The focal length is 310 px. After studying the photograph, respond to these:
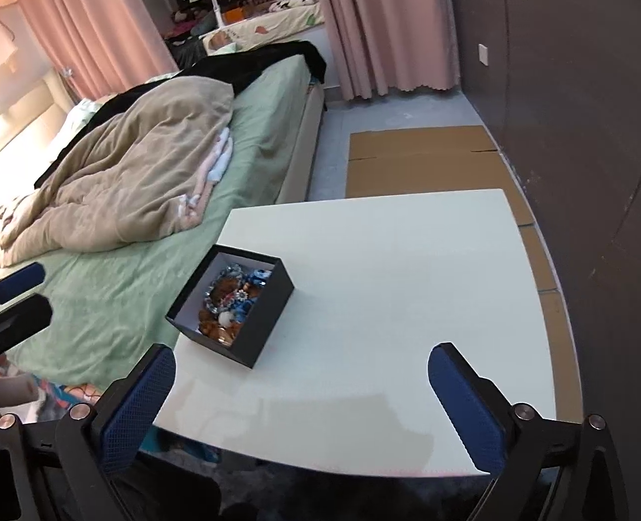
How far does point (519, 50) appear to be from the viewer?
0.677 metres

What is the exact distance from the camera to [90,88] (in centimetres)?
153.4

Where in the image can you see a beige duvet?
(137, 165)

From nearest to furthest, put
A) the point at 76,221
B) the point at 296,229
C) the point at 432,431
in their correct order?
the point at 432,431 < the point at 296,229 < the point at 76,221

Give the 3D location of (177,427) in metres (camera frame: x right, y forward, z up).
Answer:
(-0.161, 0.285, -0.193)

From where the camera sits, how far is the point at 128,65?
1462 millimetres

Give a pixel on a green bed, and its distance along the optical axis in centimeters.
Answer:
(137, 285), 45.6 centimeters

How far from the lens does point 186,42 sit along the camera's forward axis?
150.9 cm

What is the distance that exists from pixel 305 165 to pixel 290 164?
0.189 metres

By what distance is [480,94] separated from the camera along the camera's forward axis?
1.192 meters

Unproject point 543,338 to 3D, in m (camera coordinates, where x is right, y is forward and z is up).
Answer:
(0.236, 0.251, -0.081)

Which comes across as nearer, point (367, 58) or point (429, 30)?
point (429, 30)

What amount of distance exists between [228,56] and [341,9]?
0.626 metres

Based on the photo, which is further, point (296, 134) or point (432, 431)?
point (296, 134)

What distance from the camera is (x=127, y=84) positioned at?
1.558m

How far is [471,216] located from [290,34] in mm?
1634

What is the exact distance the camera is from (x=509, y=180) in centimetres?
99.3

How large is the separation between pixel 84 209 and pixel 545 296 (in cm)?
127.4

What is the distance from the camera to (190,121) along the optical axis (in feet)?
2.226
